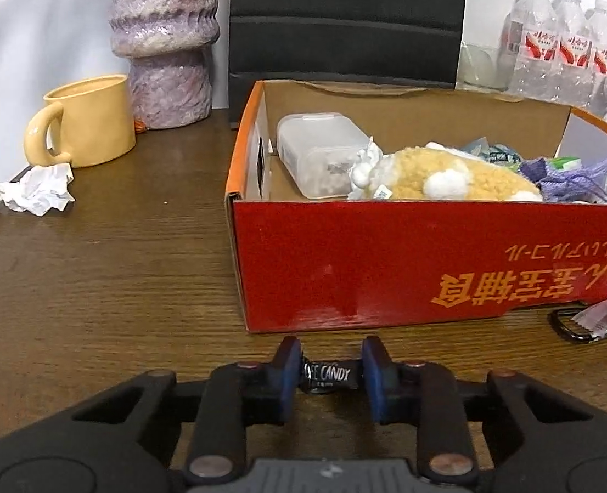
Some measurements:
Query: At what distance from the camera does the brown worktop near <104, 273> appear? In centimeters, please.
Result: 23.0
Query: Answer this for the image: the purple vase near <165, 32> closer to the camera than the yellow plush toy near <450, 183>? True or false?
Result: False
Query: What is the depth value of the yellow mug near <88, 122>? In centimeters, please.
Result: 34.8
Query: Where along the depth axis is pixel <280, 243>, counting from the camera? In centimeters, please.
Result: 15.9
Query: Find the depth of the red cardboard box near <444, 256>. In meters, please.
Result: 0.167
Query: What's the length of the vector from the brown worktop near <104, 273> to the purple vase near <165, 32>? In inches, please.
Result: 11.5
